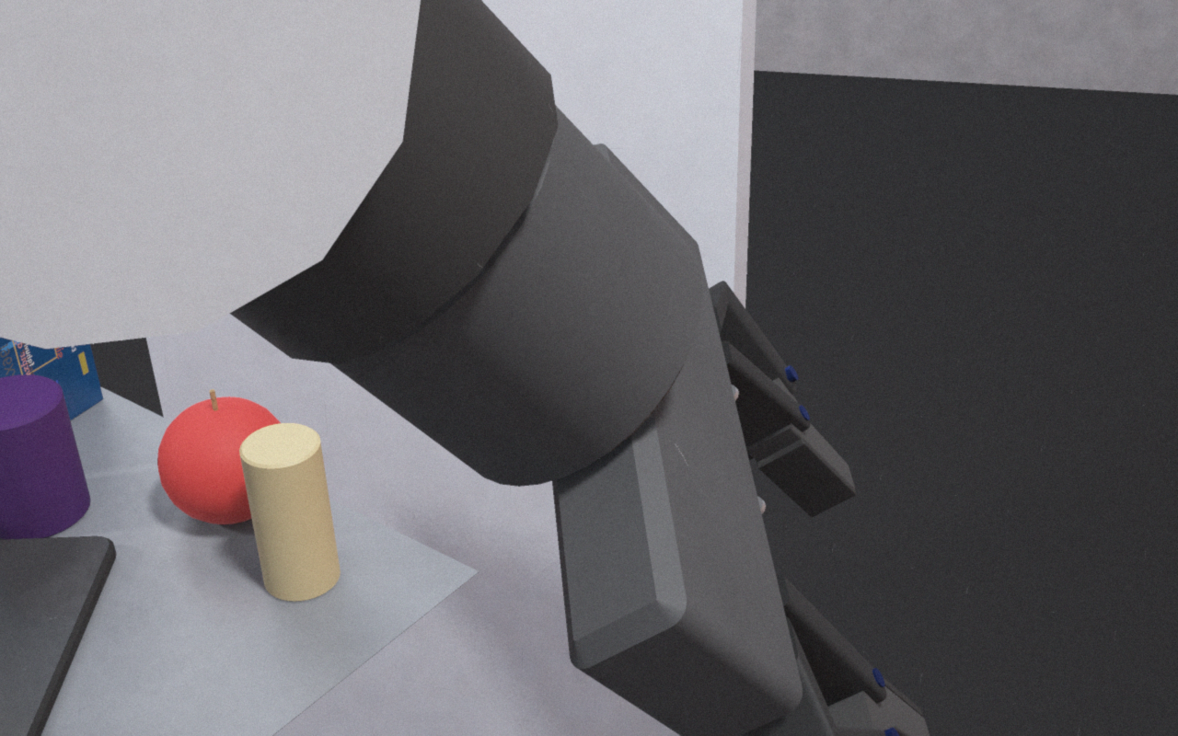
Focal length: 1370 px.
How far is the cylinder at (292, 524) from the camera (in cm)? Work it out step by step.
Physical size ~ 7.8 cm
Edge pixels: (276, 424), (305, 599)
Size in pixels = sqrt((305 - 276)**2 + (599 - 424)**2) = 177 px
Distance from the camera = focal length * physical size / size in pixels = 1370 * 7.8 / 177 = 60.4 cm
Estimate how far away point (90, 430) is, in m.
0.723
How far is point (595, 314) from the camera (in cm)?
24.4
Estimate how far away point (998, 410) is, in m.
2.286
